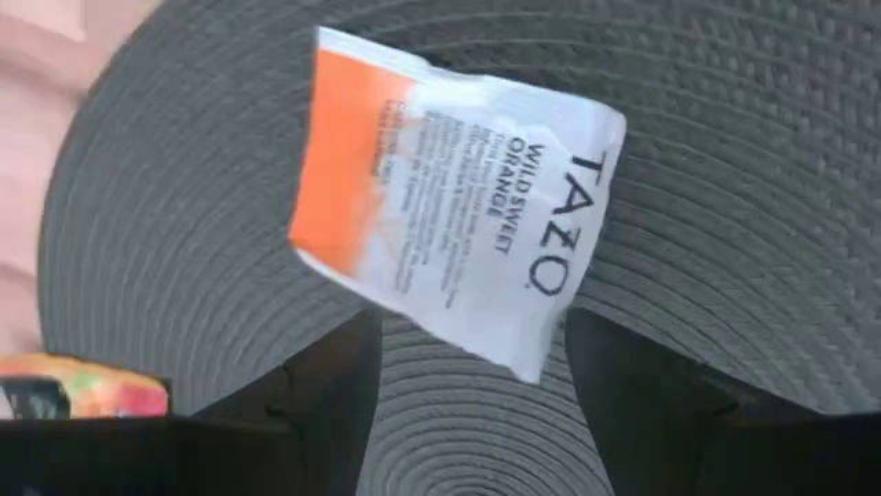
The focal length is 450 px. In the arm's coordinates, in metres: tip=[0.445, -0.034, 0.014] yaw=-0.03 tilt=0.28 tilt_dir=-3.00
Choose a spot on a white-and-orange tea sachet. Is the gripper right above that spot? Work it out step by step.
White-and-orange tea sachet: at (454, 207)
Going straight down, the gripper lands at: (483, 317)
Error right in the image ≈ -0.008 m
Error up in the image ≈ 0.028 m
Image right, in the arm's axes = (cos(yaw), sin(yaw)) = (cos(-0.03), sin(-0.03)) = (1.000, -0.030)
Image up, in the arm's axes = (-sin(yaw), cos(yaw)) = (0.030, 1.000)
Move = error right · image right + error up · image up = -0.008 · (1.000, -0.030) + 0.028 · (0.030, 1.000) = (-0.007, 0.028) m
Goal = tip + move = (0.445, -0.034) + (-0.007, 0.028) = (0.438, -0.006) m
Length of the move = √((-0.007)² + 0.028²) = 0.029 m
Lined up (within 0.02 m)? 0.029 ≥ 0.02, so no
